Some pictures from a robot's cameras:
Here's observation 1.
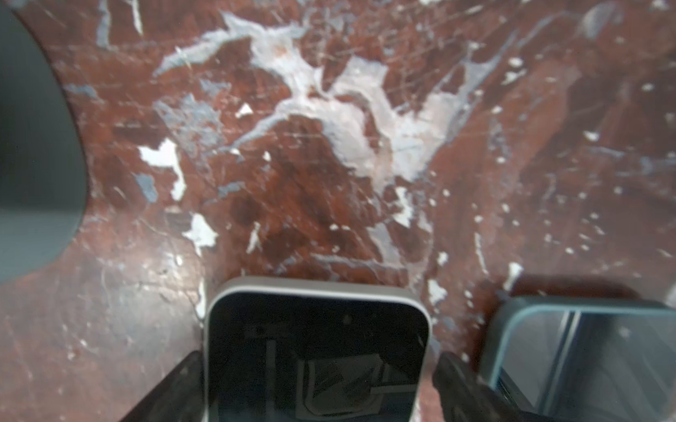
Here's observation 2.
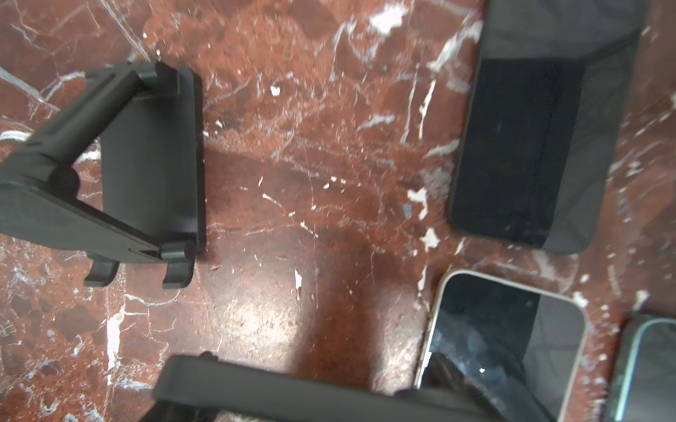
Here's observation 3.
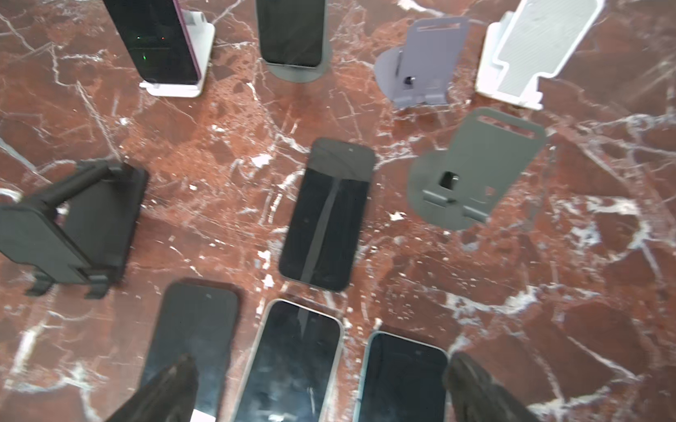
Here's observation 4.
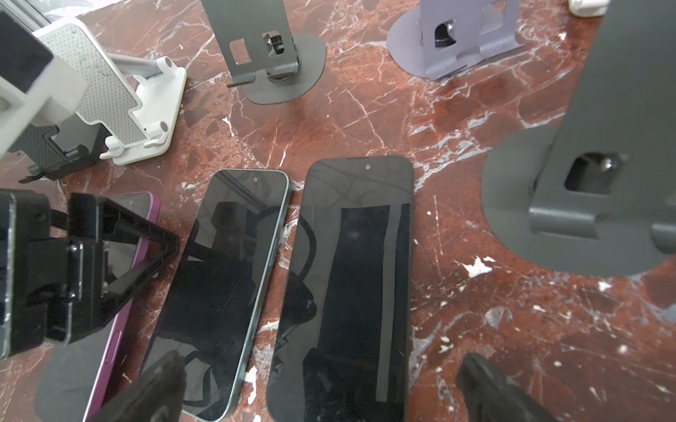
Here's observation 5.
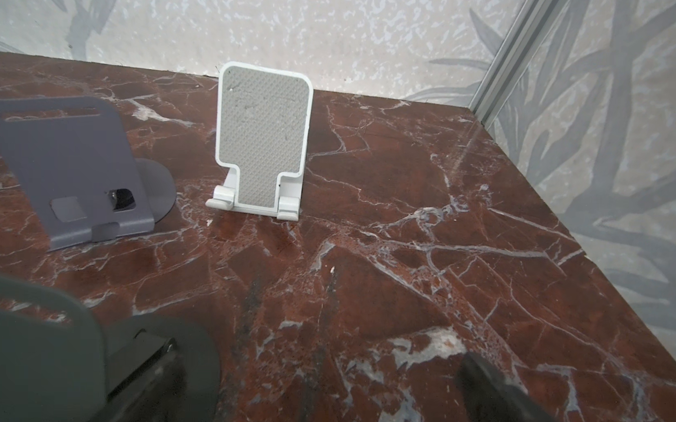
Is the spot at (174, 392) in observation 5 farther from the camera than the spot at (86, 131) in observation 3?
nope
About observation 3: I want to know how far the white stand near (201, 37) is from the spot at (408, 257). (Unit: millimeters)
357 mm
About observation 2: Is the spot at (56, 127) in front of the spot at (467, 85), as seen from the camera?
yep
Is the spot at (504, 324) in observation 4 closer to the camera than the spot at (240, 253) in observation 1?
nope
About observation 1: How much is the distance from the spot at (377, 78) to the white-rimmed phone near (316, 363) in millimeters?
87 mm
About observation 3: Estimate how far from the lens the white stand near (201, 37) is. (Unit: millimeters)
340 mm
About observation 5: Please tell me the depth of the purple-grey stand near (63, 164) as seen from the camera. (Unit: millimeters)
146 mm
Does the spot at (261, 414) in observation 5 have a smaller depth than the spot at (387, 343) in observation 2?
yep
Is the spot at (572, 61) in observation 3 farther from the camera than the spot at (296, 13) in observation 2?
yep
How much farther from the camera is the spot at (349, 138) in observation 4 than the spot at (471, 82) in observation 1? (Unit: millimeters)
121 mm
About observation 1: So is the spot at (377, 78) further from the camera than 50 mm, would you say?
yep
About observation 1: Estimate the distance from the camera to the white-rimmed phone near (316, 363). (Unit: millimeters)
92 mm
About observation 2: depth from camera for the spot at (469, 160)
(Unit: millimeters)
157 mm
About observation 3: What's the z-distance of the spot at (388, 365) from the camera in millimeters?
242 mm
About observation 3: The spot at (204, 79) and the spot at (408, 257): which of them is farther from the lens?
the spot at (204, 79)
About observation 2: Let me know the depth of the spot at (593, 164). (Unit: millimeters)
151 mm
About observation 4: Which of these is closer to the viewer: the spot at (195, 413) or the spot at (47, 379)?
the spot at (195, 413)
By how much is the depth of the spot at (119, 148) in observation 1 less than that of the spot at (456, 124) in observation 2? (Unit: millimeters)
86 mm
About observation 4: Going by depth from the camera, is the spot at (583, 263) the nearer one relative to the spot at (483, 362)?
nope
